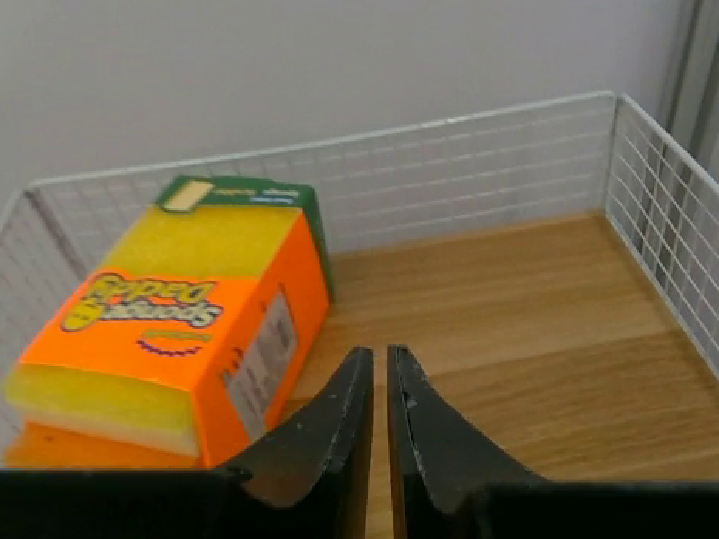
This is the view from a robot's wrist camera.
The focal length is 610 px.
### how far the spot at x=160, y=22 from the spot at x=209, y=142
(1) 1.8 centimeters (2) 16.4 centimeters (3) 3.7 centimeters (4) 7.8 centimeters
4

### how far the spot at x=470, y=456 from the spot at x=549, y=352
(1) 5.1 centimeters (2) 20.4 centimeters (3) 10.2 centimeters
2

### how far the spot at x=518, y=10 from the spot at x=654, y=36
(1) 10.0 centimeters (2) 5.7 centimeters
1

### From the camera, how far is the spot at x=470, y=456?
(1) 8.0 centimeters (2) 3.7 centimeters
1

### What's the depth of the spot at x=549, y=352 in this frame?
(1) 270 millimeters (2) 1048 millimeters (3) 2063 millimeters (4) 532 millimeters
1

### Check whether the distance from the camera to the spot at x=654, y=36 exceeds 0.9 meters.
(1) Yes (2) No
2

